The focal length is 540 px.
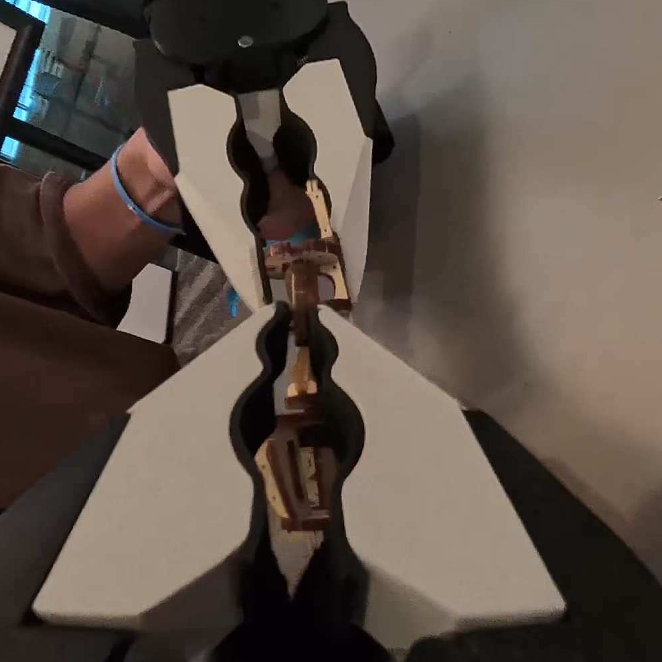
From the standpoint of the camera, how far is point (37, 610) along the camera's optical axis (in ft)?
0.198

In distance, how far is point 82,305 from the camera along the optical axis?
436mm

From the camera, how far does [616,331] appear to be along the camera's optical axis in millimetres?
147

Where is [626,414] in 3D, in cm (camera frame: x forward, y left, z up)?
(13.7, -7.3, -2.2)

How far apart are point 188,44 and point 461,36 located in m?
0.121

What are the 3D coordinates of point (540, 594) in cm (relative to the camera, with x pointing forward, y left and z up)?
(6.5, -2.5, -3.3)

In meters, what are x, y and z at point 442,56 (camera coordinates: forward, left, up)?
(0.260, -0.049, 0.124)

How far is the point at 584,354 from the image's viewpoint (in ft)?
0.499

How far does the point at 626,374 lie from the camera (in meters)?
0.141

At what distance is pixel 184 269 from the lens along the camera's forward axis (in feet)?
10.131

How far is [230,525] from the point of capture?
0.072 m

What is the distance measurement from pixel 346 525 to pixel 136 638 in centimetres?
3.0

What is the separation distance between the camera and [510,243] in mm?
188

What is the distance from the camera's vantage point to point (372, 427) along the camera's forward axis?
92 mm
